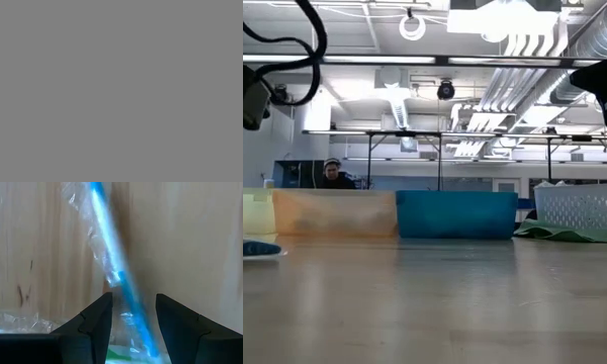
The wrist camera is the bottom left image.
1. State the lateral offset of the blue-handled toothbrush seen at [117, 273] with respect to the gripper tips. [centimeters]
left 1.1
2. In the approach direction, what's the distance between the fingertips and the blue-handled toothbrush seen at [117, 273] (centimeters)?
0.6
